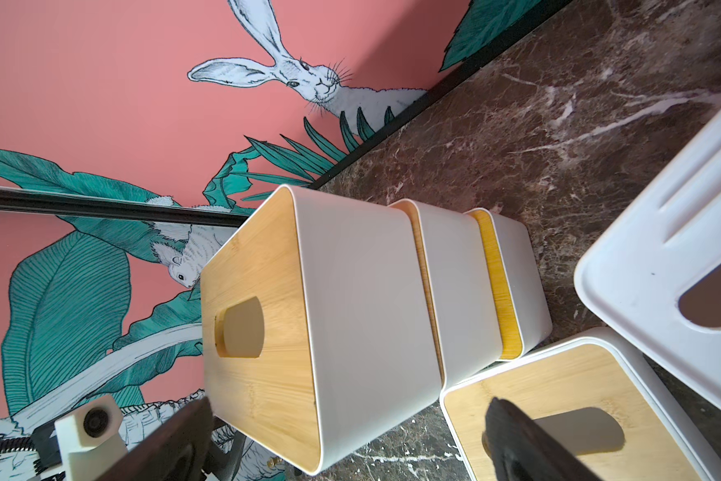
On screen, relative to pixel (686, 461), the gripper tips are higher.
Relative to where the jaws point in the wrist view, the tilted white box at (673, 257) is 0.9 centimetres up.
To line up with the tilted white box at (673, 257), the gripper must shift right.
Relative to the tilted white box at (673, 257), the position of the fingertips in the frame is lower.
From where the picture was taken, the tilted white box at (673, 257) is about 17.3 centimetres away.
